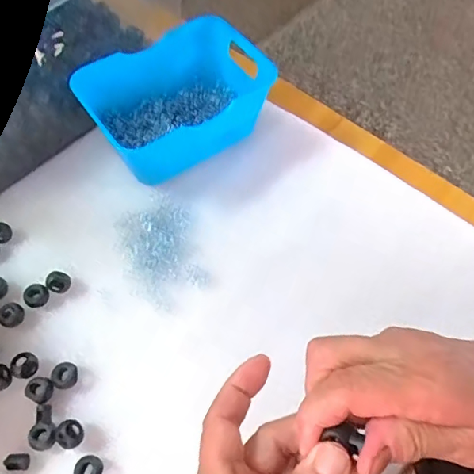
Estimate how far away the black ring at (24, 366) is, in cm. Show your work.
Edges: (9, 365), (38, 365)
Physical size ~ 2.0 cm
Apparent size = 38 - 9 = 29 px
Focal length ~ 490 px
Distance = focal length * physical size / apparent size = 490 * 2.0 / 29 = 33.8 cm
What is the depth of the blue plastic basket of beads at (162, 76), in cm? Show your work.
Edges: (102, 133), (261, 51)
Physical size ~ 15.6 cm
Apparent size = sqrt((261 - 102)**2 + (133 - 51)**2) = 179 px
Distance = focal length * physical size / apparent size = 490 * 15.6 / 179 = 42.7 cm
